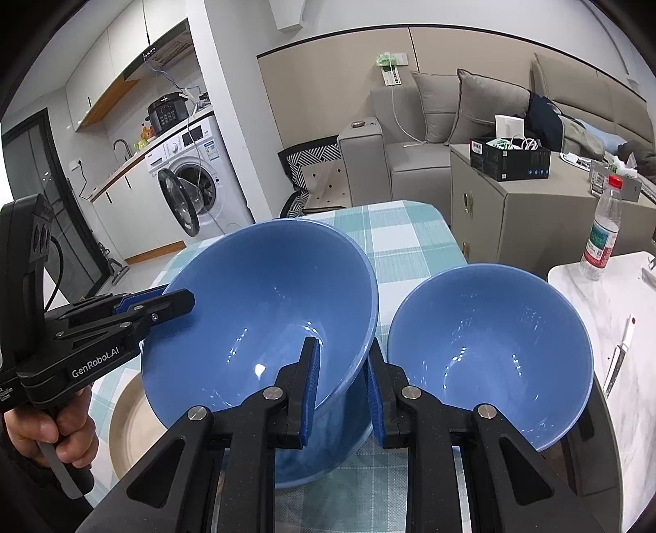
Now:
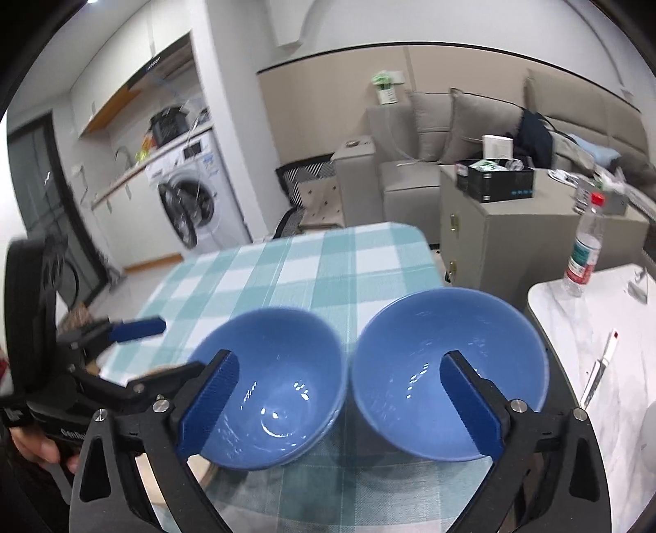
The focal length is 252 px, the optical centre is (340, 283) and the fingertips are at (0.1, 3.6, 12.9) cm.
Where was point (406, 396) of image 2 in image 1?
[443, 384]
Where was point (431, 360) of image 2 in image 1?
[468, 344]
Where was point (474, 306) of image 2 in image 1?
[515, 285]
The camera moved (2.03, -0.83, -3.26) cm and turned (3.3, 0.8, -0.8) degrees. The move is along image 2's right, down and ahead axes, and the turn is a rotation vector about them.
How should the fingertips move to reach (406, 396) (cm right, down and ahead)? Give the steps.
Match in image 1: (443, 384)
Lens distortion: too large to triangulate
Estimated depth: about 22.1 cm
Right of the camera: about 6.5 cm
Down from the camera: about 11.0 cm
From the fingertips = (right, down, depth) - fingertips = (6.5, 11.0, 22.1) - (0.1, 3.6, 12.9) = (6.4, 7.4, 9.2) cm
Between the fingers? no
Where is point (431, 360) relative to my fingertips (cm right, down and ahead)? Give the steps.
Match in image 1: (468, 344)
Lens distortion: too large to triangulate
Estimated depth: about 24.4 cm
Right of the camera: about 9.7 cm
Down from the camera: about 8.1 cm
From the fingertips = (right, down, depth) - fingertips = (9.7, 8.1, 24.4) - (0.1, 3.6, 12.9) = (9.6, 4.5, 11.5) cm
Between the fingers? no
